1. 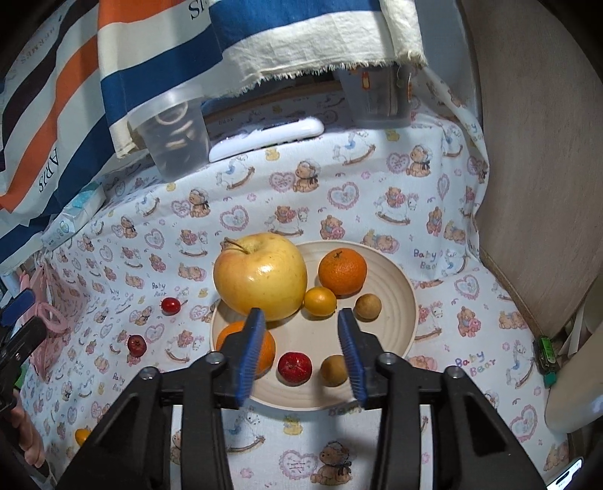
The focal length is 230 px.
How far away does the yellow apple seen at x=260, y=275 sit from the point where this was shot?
Approximately 18.7 centimetres
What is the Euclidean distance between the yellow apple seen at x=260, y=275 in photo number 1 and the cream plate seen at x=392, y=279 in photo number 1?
Approximately 13.1 centimetres
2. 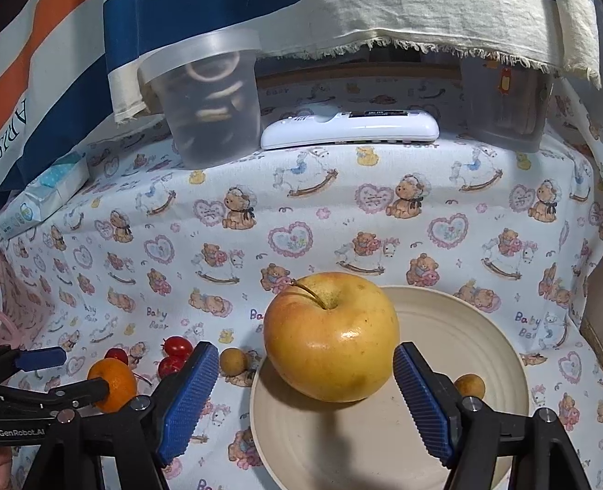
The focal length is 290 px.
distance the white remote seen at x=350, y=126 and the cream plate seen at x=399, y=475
Approximately 24.1 centimetres
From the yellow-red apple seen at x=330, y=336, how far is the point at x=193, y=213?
Approximately 15.5 centimetres
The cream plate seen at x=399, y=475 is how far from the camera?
Approximately 12.3 centimetres
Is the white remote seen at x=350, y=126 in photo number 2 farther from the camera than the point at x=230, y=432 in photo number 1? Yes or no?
Yes
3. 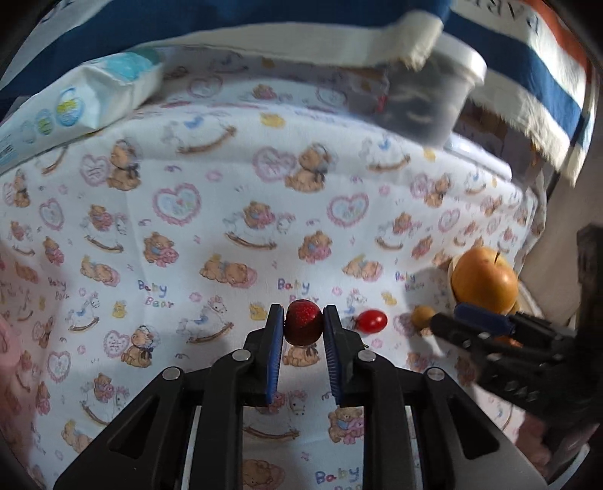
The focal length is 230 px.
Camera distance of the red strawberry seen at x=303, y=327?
Approximately 12.0 centimetres
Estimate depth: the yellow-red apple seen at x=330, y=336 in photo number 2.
Approximately 14.8 centimetres
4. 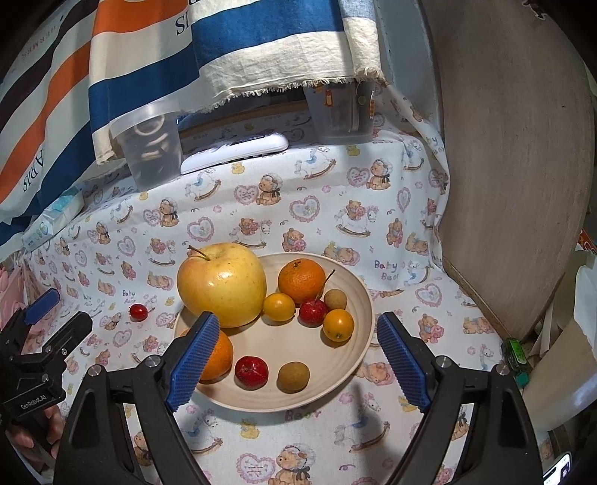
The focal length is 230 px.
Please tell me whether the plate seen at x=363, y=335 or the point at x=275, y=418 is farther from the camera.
The plate seen at x=363, y=335
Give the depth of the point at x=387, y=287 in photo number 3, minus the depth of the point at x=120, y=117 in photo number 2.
6.0 centimetres
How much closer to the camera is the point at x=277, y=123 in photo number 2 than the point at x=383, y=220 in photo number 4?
3.6 centimetres
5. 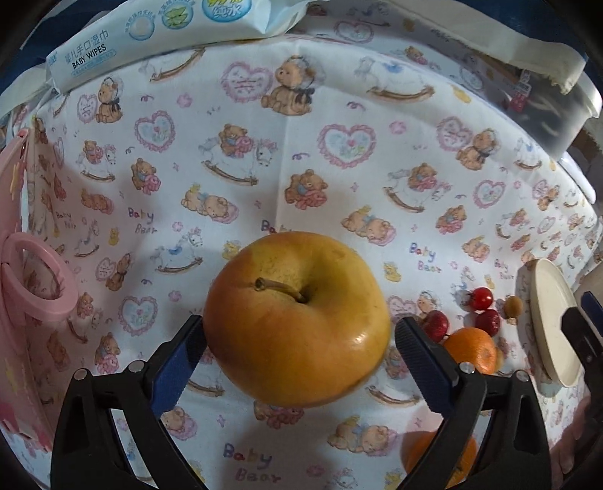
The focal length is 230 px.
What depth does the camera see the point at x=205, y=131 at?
Approximately 12.5 centimetres
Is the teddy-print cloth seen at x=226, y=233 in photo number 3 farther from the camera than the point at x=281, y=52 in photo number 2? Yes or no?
No
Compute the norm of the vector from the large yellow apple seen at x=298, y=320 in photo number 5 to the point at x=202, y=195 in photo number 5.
Approximately 13.4 centimetres
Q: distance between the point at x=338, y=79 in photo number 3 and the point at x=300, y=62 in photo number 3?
Approximately 5.5 centimetres
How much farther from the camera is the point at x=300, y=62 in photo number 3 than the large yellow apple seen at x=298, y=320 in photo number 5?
13.6 centimetres
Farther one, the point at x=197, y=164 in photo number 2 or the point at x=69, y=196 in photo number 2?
The point at x=69, y=196 in photo number 2
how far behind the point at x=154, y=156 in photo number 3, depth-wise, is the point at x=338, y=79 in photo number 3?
Approximately 11.5 centimetres
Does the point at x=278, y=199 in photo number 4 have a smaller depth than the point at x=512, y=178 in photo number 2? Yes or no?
No
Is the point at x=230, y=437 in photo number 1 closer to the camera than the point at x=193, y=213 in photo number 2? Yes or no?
Yes
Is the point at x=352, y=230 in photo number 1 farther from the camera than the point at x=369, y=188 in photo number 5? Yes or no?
Yes
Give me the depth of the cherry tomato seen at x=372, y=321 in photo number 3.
Approximately 18.1 centimetres
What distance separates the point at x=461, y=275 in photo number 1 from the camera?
Approximately 21.9 centimetres
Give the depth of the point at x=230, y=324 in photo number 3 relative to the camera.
Approximately 17.6 centimetres
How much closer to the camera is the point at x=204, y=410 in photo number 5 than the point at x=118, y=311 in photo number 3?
4.8 centimetres
